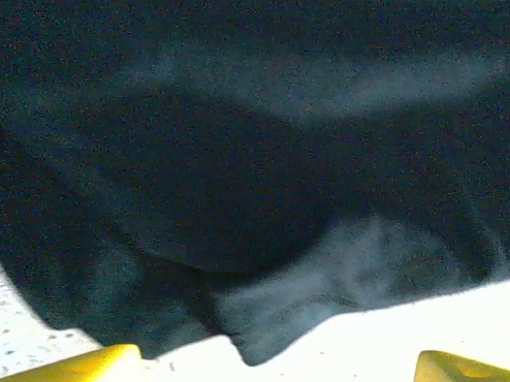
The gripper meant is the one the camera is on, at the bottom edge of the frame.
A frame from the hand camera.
Are the gripper fingertips closer than 200 mm to the t-shirt at (282, 130)? Write 1 for yes and 0 for no.
1
